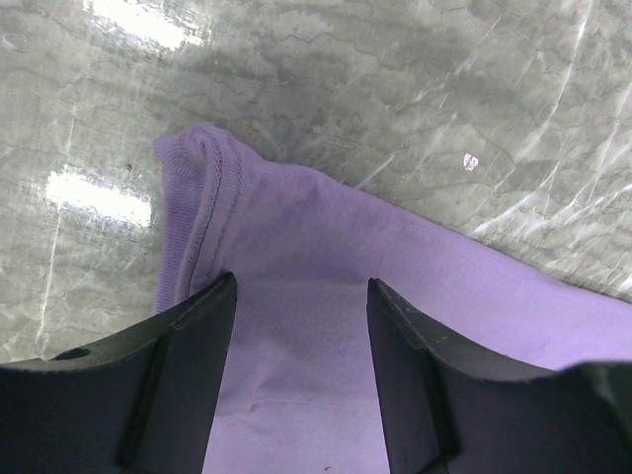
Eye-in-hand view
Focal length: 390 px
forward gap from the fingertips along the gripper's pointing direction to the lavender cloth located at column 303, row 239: 0.013 meters
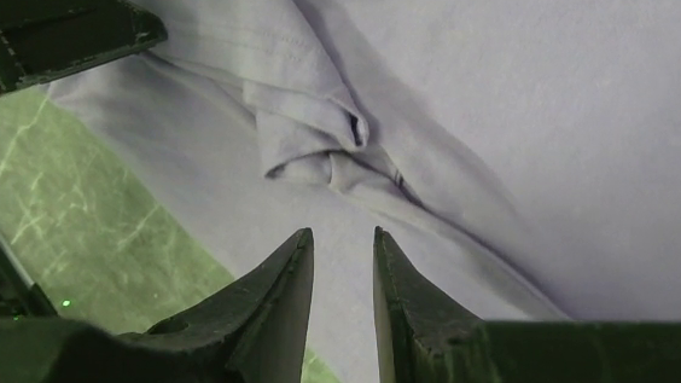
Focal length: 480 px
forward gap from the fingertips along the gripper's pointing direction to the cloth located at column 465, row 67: 0.070 meters
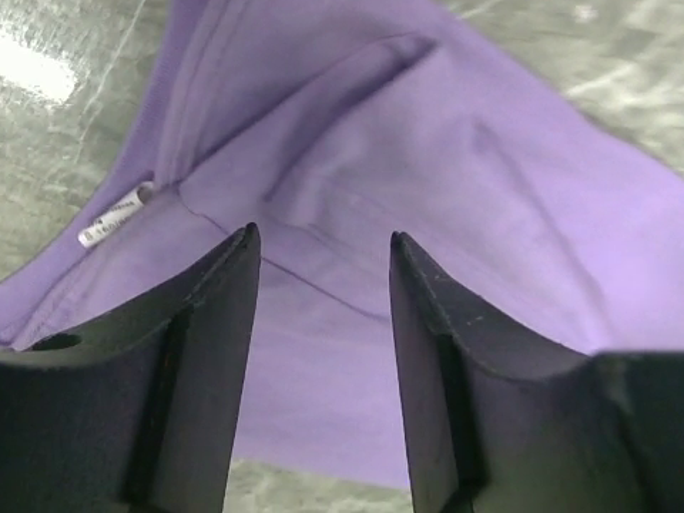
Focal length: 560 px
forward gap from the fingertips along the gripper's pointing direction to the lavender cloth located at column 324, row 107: 0.059 meters
